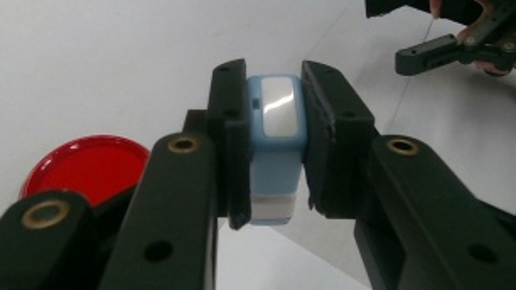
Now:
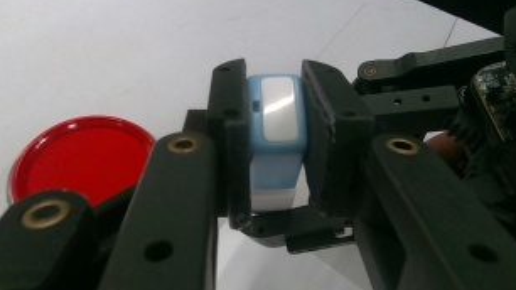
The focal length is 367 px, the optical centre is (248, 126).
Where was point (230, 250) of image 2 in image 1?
[230, 251]
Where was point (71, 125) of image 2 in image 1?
[73, 146]
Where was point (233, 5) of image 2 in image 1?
[219, 21]
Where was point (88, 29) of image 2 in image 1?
[83, 54]
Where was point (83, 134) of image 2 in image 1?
[85, 153]
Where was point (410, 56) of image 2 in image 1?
moved
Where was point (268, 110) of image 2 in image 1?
moved
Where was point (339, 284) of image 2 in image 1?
[334, 275]
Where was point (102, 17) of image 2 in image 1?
[95, 42]
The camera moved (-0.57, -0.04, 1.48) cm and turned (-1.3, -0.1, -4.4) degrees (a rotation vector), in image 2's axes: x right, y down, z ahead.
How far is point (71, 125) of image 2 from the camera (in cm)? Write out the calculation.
In image 1: (73, 146)
Lens distortion: small
With the camera's turn undone = (73, 146) rotated by (1.3, 0.1, 4.4) degrees = (73, 124)
Parallax in x = 73 − 71 = 2 px, too small to triangulate
Depth by eye ≈ 20.8 cm
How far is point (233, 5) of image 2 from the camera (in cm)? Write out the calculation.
In image 1: (219, 21)
Lens distortion: small
With the camera's turn undone = (219, 21) rotated by (1.3, 0.1, 4.4) degrees = (228, 10)
Parallax in x = 228 − 233 = -5 px, too small to triangulate
Depth by eye ≈ 34.8 cm
